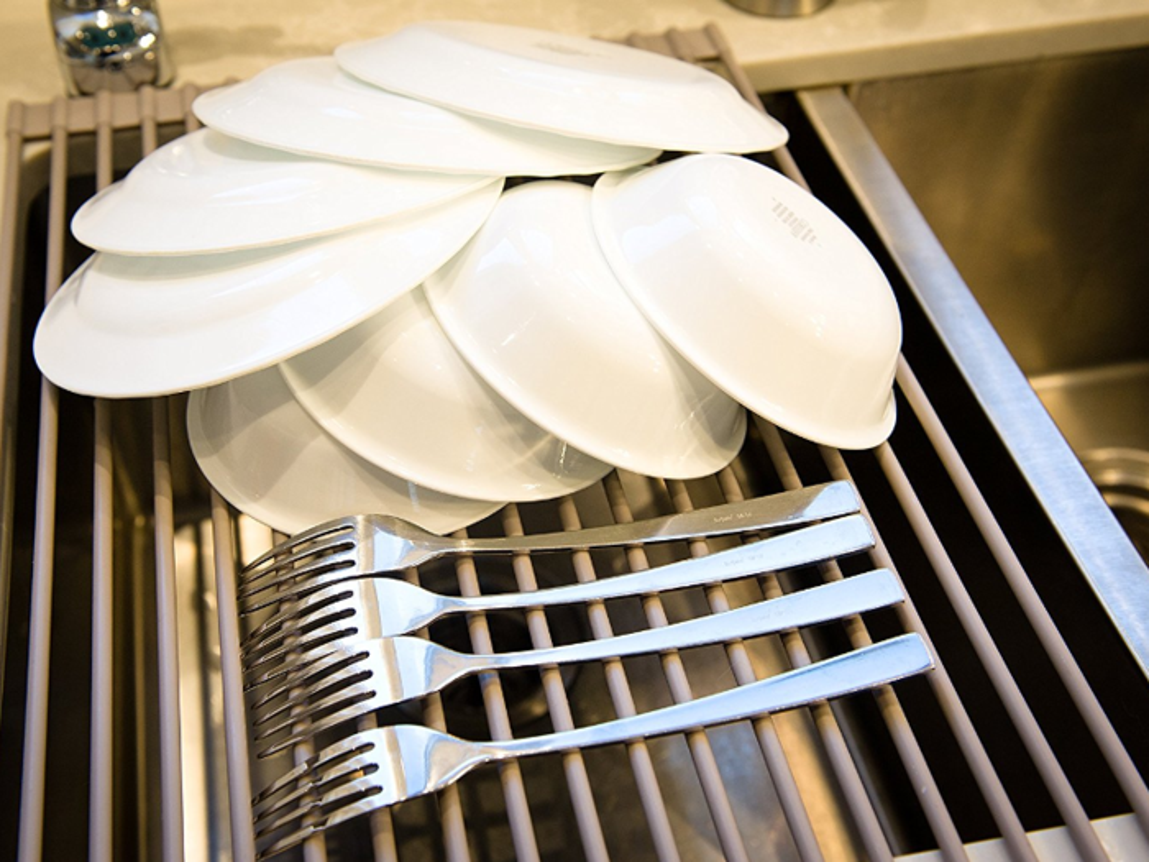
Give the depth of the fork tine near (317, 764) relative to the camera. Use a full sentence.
The fork tine near (317, 764) appears at a camera distance of 48.2 cm.
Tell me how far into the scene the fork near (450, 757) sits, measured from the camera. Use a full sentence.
By my estimate, the fork near (450, 757) is 48.5 cm from the camera.
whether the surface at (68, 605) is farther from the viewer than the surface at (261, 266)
yes
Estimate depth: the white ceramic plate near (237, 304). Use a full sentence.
The depth of the white ceramic plate near (237, 304) is 51.8 cm.
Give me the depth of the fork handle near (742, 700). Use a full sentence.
In this image, the depth of the fork handle near (742, 700) is roughly 50.0 cm.
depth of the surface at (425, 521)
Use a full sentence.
Measured from the camera, the surface at (425, 521) is 55.5 cm away.
